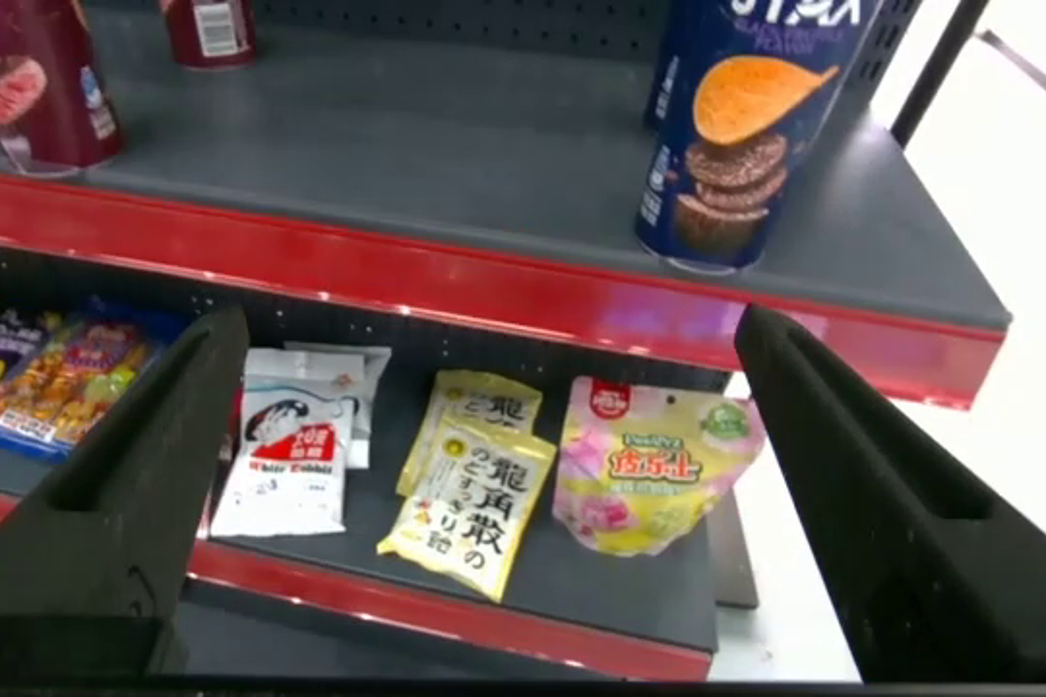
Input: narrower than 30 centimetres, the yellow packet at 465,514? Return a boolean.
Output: true
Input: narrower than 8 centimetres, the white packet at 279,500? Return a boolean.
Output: false
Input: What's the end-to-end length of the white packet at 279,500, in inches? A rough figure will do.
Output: 8 inches
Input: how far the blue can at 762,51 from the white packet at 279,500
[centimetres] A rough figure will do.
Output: 59 centimetres
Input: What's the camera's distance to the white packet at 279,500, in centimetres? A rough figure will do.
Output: 68 centimetres
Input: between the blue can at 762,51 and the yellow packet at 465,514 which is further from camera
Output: the yellow packet
